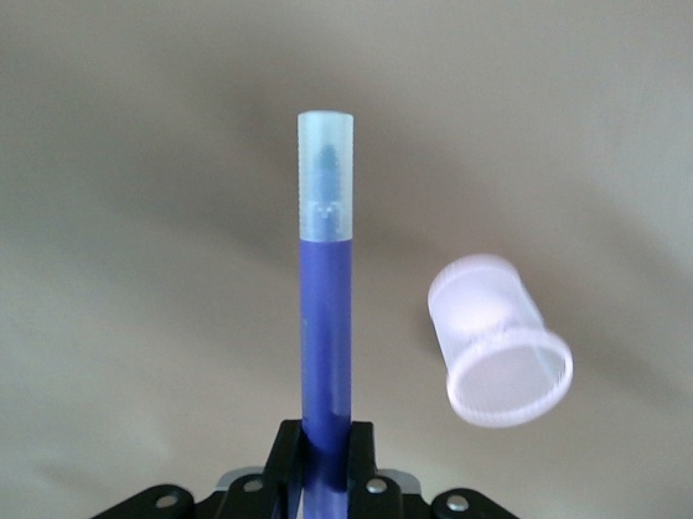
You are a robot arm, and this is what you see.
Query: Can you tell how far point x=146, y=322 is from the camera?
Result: ~40.9cm.
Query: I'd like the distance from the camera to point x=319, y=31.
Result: ~29.2cm.
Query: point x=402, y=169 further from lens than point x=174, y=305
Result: No.
